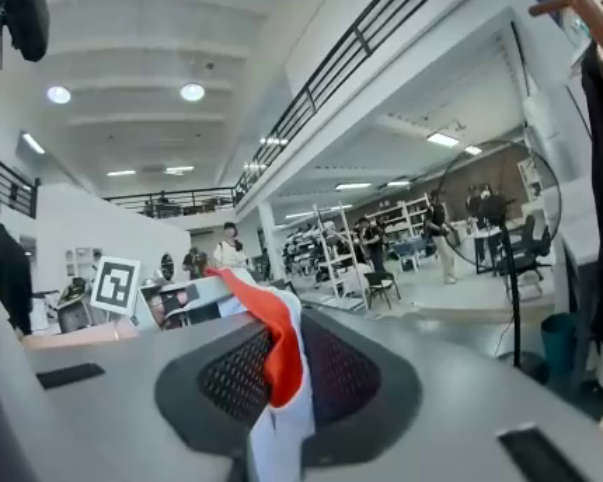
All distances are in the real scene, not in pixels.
distance from the spot at pixel <340, 174> to the spot at pixel <300, 156>:
1.64 metres
the spot at pixel <422, 28> distance from the spot at pixel <456, 70>:
1.03 metres
the spot at pixel <175, 116> range from camera:
5.22 metres
estimated depth of the spot at pixel <349, 283>:
4.11 metres
line length the spot at pixel <175, 116> to the spot at pixel <358, 38>:
5.86 metres
the spot at pixel <422, 28>-to-spot at pixel <358, 38> depth gap:
0.77 metres
